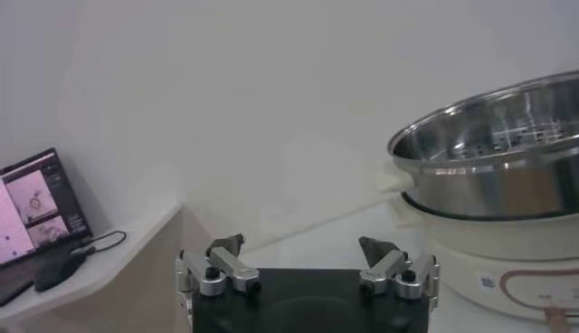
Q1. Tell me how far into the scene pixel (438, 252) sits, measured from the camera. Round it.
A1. around 0.42 m

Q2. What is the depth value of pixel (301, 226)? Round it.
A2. around 0.81 m

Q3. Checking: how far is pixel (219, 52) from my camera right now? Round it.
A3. around 0.70 m

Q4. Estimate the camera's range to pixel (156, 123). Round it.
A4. around 0.75 m

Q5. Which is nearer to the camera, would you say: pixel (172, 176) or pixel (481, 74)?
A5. pixel (481, 74)

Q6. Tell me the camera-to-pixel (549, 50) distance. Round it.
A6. around 0.66 m

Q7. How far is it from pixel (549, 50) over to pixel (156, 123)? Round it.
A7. around 0.94 m

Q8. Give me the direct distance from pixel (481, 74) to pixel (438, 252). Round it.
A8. around 0.48 m

